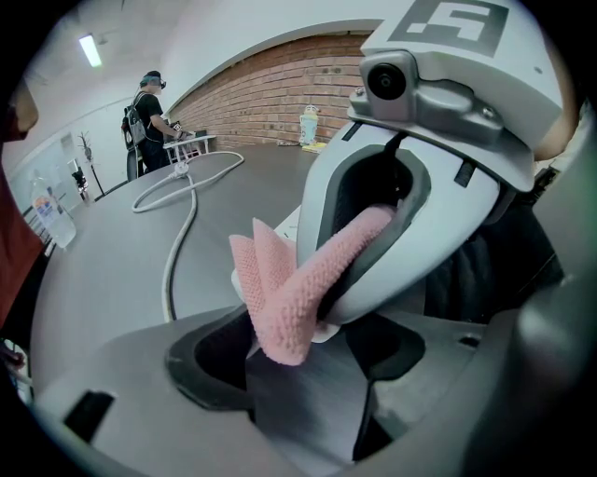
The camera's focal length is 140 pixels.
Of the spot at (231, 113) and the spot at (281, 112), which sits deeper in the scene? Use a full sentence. Looking at the spot at (231, 113) and the spot at (281, 112), the one further back is the spot at (231, 113).
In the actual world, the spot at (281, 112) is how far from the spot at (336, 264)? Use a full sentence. From the spot at (281, 112) to the spot at (336, 264) it is 1154 millimeters.
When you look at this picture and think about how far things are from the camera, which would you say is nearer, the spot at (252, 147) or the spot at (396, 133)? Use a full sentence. Comparing the spot at (252, 147) with the spot at (396, 133), the nearer to the camera is the spot at (396, 133).
